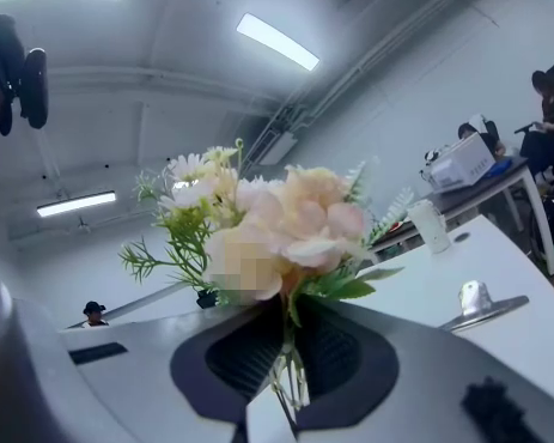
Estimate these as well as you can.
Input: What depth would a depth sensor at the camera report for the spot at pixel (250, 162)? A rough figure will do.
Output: About 365 cm.
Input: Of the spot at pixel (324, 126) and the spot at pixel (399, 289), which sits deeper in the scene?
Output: The more distant is the spot at pixel (324, 126).
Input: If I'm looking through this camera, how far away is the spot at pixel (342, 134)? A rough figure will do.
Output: I'd say 302 cm.
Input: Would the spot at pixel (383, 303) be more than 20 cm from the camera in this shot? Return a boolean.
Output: True
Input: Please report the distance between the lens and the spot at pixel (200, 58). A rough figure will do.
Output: I'd estimate 169 cm.
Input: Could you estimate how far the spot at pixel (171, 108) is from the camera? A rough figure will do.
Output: Approximately 210 cm.
